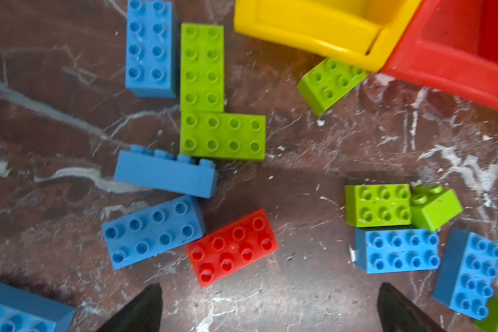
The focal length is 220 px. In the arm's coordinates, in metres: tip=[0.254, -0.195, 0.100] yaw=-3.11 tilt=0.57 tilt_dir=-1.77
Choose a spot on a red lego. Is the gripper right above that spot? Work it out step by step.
Red lego: at (227, 250)
Where the gripper would land: (253, 253)
Offset right in the picture ≈ -0.019 m
Offset up in the picture ≈ 0.002 m
Picture right, in the arm's axes = (cos(yaw), sin(yaw)) = (cos(-3.11), sin(-3.11)) = (-1.000, -0.032)
Picture up, in the arm's axes = (-sin(yaw), cos(yaw)) = (0.032, -1.000)
Move = offset right * picture right + offset up * picture up = -0.019 * (-1.000, -0.032) + 0.002 * (0.032, -1.000) = (0.019, -0.001) m
New position = tip + move = (0.254, -0.195) + (0.019, -0.001) = (0.273, -0.196) m
Distance to move = sqrt(0.019^2 + (-0.001)^2) = 0.019 m
Lined up (within 0.02 m)? 0.019 < 0.02, so yes
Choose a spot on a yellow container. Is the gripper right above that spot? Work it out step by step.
Yellow container: at (343, 18)
Where the gripper would land: (253, 253)
Offset right in the picture ≈ 0.062 m
Offset up in the picture ≈ 0.158 m
Picture right, in the arm's axes = (cos(yaw), sin(yaw)) = (cos(-3.11), sin(-3.11)) = (-1.000, -0.032)
Picture up, in the arm's axes = (-sin(yaw), cos(yaw)) = (0.032, -1.000)
Move = offset right * picture right + offset up * picture up = 0.062 * (-1.000, -0.032) + 0.158 * (0.032, -1.000) = (-0.057, -0.160) m
New position = tip + move = (0.254, -0.195) + (-0.057, -0.160) = (0.197, -0.355) m
Distance to move = sqrt((-0.057)^2 + (-0.160)^2) = 0.170 m
Lined up (within 0.02 m)? 0.170 >= 0.02, so no
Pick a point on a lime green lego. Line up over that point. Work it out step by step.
Lime green lego: at (334, 77)
Where the gripper would land: (253, 253)
Offset right in the picture ≈ 0.066 m
Offset up in the picture ≈ 0.130 m
Picture right, in the arm's axes = (cos(yaw), sin(yaw)) = (cos(-3.11), sin(-3.11)) = (-1.000, -0.032)
Picture up, in the arm's axes = (-sin(yaw), cos(yaw)) = (0.032, -1.000)
Move = offset right * picture right + offset up * picture up = 0.066 * (-1.000, -0.032) + 0.130 * (0.032, -1.000) = (-0.062, -0.132) m
New position = tip + move = (0.254, -0.195) + (-0.062, -0.132) = (0.192, -0.327) m
Distance to move = sqrt((-0.062)^2 + (-0.132)^2) = 0.146 m
Lined up before the move (within 0.02 m)? 0.146 >= 0.02, so no
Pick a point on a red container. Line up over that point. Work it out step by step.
Red container: at (493, 32)
Where the gripper would land: (253, 253)
Offset right in the picture ≈ 0.225 m
Offset up in the picture ≈ 0.180 m
Picture right, in the arm's axes = (cos(yaw), sin(yaw)) = (cos(-3.11), sin(-3.11)) = (-1.000, -0.032)
Picture up, in the arm's axes = (-sin(yaw), cos(yaw)) = (0.032, -1.000)
Move = offset right * picture right + offset up * picture up = 0.225 * (-1.000, -0.032) + 0.180 * (0.032, -1.000) = (-0.219, -0.187) m
New position = tip + move = (0.254, -0.195) + (-0.219, -0.187) = (0.035, -0.382) m
Distance to move = sqrt((-0.219)^2 + (-0.187)^2) = 0.288 m
Lined up before the move (within 0.02 m)? 0.288 >= 0.02, so no
